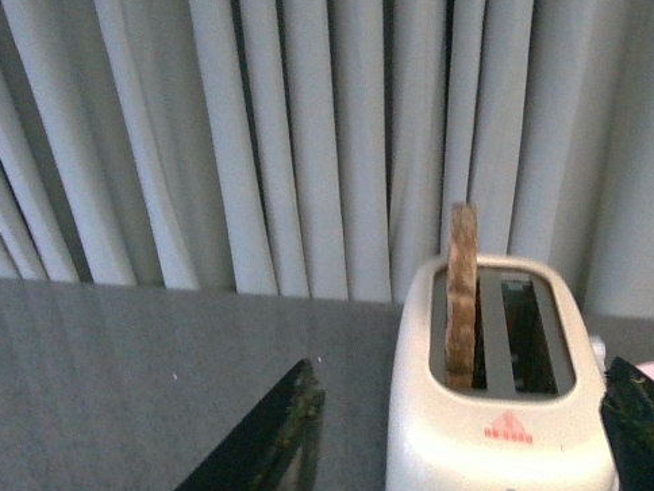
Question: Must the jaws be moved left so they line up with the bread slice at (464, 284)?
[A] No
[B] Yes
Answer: [A] No

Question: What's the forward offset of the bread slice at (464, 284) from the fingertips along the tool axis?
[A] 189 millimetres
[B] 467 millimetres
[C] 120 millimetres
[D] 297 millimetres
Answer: [A] 189 millimetres

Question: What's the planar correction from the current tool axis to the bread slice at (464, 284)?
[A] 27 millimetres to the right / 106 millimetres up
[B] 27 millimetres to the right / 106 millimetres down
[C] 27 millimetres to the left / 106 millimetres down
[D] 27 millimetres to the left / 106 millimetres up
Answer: [B] 27 millimetres to the right / 106 millimetres down

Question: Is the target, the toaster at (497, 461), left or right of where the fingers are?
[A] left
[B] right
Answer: [B] right

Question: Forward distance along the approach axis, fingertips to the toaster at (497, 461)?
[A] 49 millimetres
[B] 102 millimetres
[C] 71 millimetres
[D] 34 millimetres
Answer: [B] 102 millimetres

